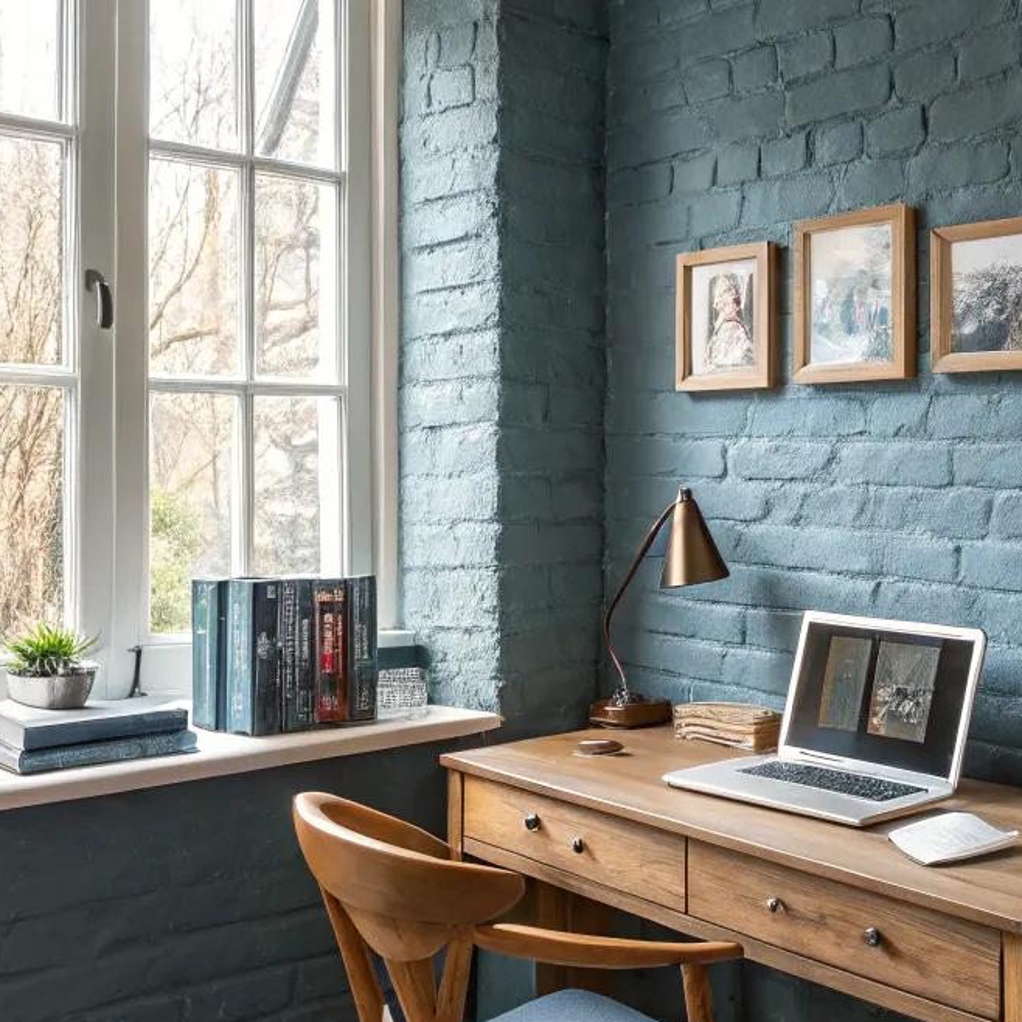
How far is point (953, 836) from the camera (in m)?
1.887
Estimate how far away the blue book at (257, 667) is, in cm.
253.1
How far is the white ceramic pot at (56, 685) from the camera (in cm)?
235.9
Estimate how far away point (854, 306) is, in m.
2.510
